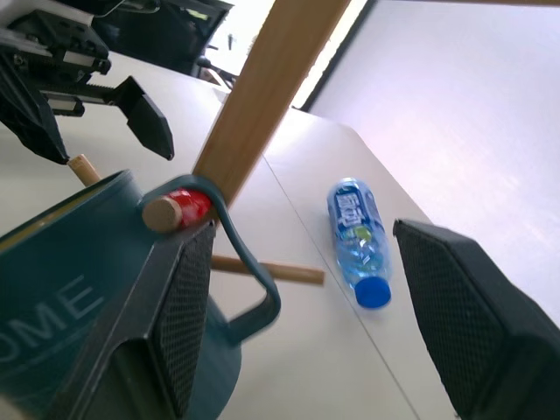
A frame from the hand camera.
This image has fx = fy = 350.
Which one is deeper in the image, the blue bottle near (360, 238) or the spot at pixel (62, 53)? The blue bottle near (360, 238)
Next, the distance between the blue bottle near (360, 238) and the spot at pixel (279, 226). 10.5 cm
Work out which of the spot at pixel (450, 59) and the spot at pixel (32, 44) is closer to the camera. The spot at pixel (32, 44)
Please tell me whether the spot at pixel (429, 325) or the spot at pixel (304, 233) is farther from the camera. The spot at pixel (304, 233)
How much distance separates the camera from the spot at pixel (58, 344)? 10.3 cm
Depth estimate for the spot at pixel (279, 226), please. 45.6 cm
